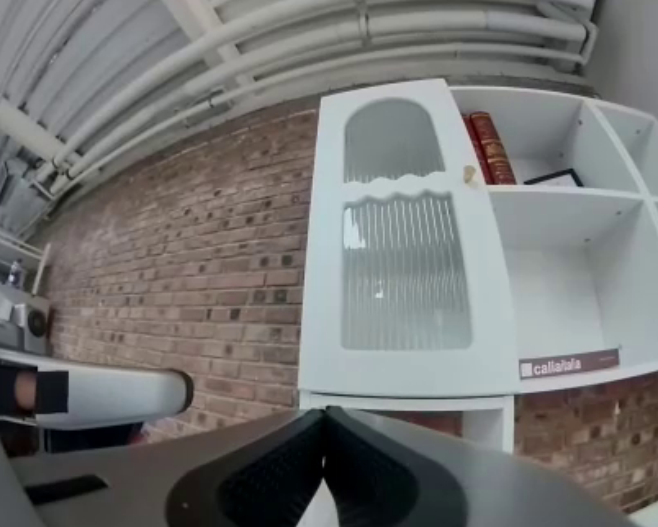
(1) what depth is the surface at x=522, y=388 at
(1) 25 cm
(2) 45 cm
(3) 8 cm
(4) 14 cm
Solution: 1
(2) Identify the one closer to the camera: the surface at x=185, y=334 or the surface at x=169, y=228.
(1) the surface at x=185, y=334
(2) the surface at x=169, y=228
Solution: 1
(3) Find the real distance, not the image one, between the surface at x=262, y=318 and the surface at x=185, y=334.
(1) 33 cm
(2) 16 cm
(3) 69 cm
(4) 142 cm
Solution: 1
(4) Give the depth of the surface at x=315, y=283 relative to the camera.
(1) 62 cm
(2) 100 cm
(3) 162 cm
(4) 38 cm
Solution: 4
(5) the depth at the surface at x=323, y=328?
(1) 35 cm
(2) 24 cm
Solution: 1
